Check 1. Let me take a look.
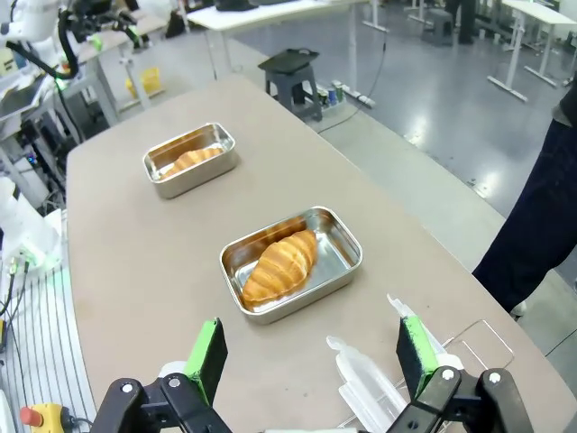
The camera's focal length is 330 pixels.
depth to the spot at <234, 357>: 1.4 ft
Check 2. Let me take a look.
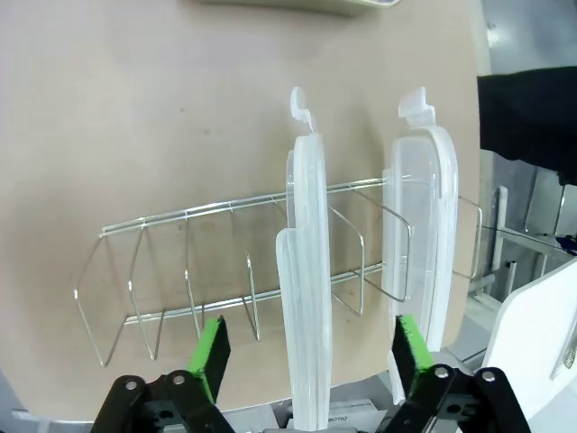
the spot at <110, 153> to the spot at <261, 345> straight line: 0.8 ft
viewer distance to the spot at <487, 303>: 4.9 ft
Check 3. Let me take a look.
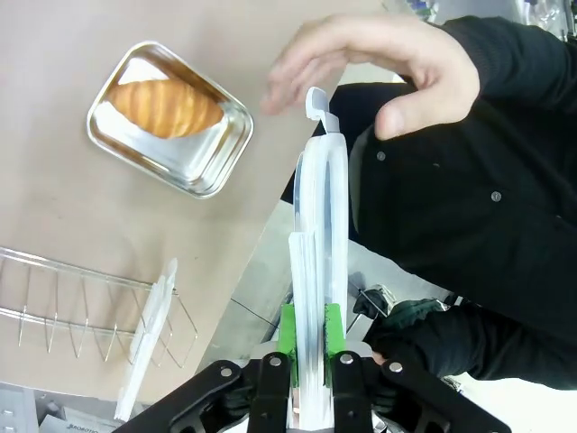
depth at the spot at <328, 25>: 0.6 ft
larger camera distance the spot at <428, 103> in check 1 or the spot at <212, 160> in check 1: The spot at <428, 103> in check 1
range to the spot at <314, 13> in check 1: 5.0 ft
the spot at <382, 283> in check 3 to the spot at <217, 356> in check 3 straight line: 4.7 ft
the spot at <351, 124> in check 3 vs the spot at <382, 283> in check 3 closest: The spot at <351, 124> in check 3
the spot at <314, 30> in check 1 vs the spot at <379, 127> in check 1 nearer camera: The spot at <379, 127> in check 1
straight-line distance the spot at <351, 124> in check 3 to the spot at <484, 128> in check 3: 0.9 ft
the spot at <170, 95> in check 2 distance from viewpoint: 0.8 ft
